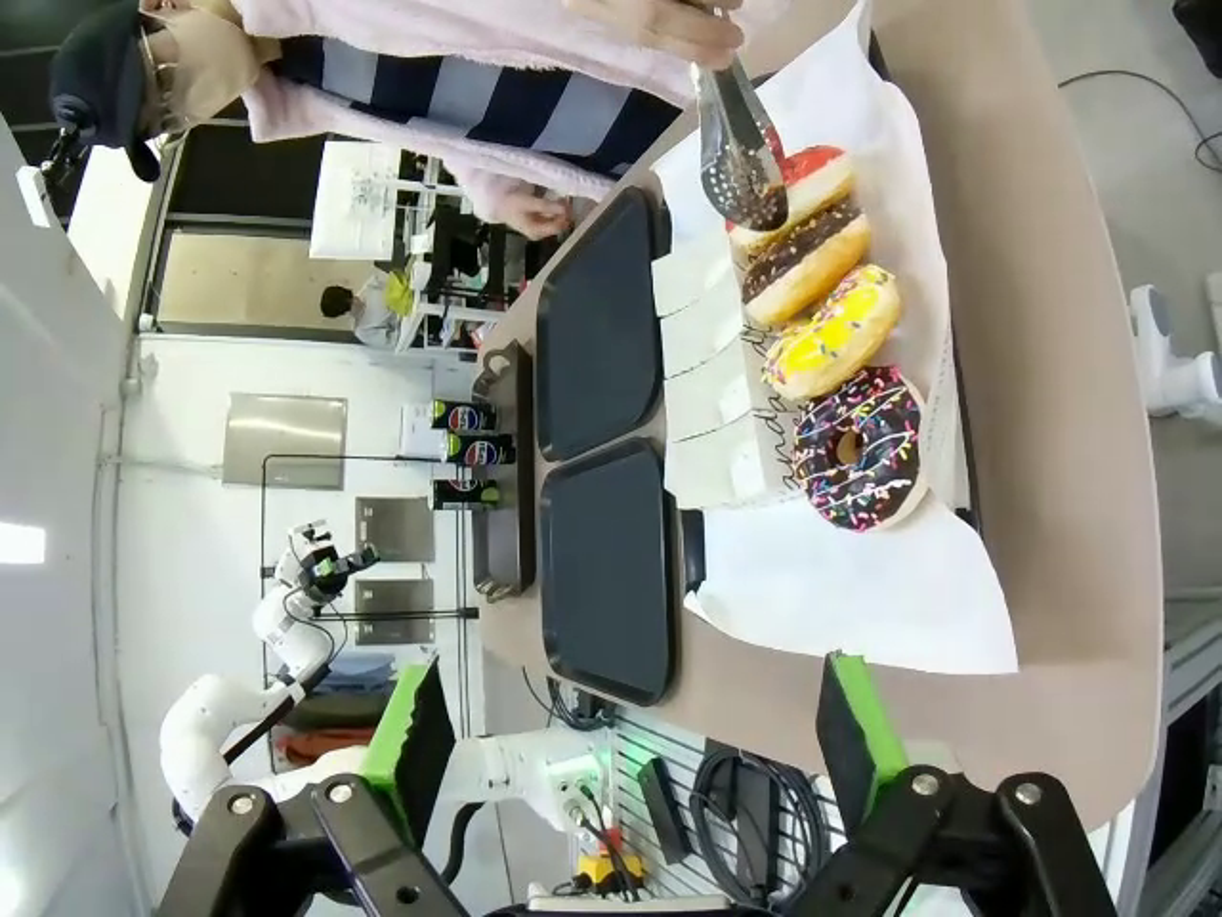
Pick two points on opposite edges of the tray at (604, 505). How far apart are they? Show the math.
True span ≈ 24.6 cm
Opposite edges: (608, 449), (608, 692)
Span in pixels = 692 - 449 = 243 px
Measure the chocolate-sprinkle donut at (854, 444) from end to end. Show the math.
True span ≈ 8.0 cm
Opposite edges: (853, 377), (861, 530)
Span in pixels = sqrt((861 - 853)^2 + (530 - 377)^2) = 153 px
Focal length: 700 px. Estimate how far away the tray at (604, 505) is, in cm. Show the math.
Depth = focal length * true span / span in pixels = 700 * 24.6 / 243 = 70.9 cm
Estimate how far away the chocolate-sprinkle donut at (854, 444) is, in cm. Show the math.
Depth = focal length * true span / span in pixels = 700 * 8.0 / 153 = 36.6 cm
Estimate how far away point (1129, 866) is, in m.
0.248
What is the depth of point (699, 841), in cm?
72.8
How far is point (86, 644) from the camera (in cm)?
288.0
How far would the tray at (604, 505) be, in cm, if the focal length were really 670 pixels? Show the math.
Depth = focal length * true span / span in pixels = 670 * 24.6 / 243 = 67.8 cm
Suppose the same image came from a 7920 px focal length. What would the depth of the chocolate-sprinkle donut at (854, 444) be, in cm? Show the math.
Depth = focal length * true span / span in pixels = 7920 * 8.0 / 153 = 414.1 cm
